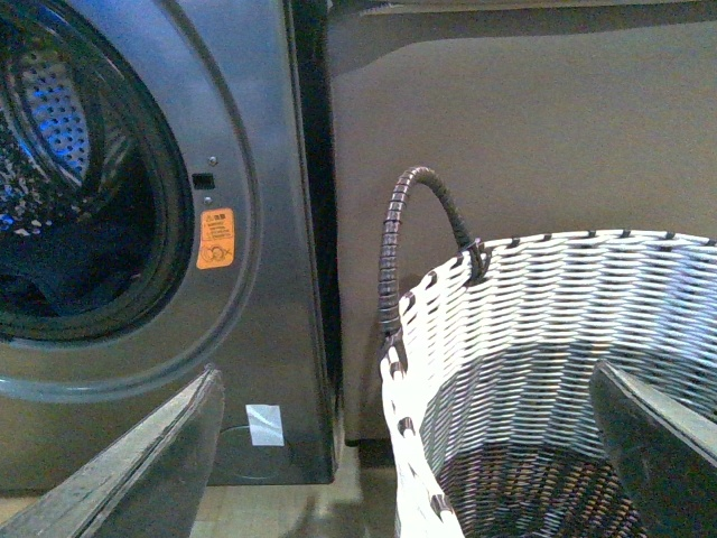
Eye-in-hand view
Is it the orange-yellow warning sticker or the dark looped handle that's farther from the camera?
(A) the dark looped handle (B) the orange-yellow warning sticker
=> B
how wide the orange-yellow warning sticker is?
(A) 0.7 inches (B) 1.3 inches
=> B
